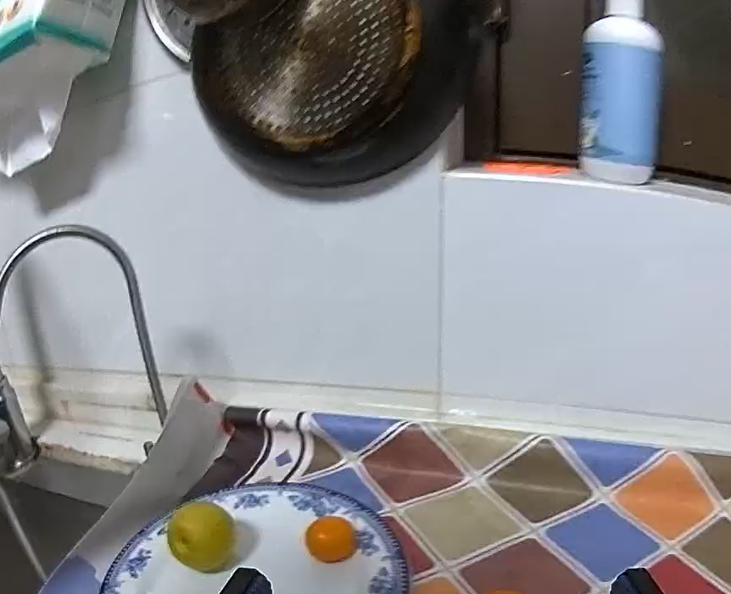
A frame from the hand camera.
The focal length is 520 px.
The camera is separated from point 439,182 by 38.9 centimetres.
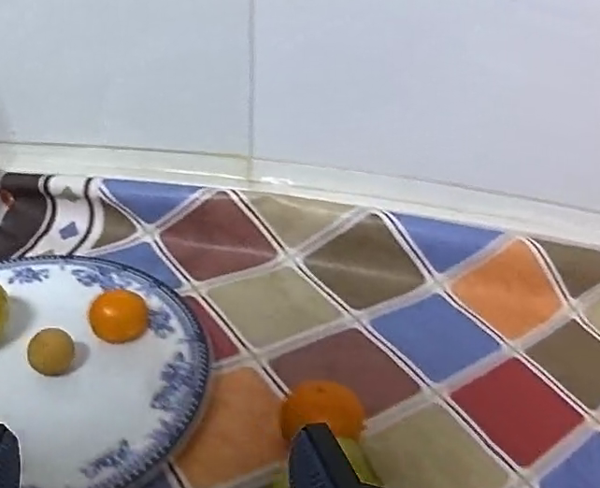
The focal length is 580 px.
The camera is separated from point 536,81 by 36.9 centimetres.
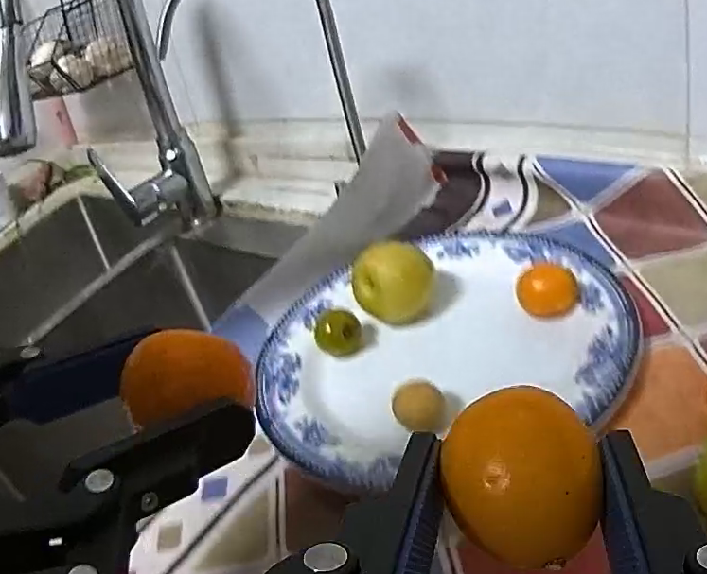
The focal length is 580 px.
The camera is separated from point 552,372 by 28.5 centimetres.
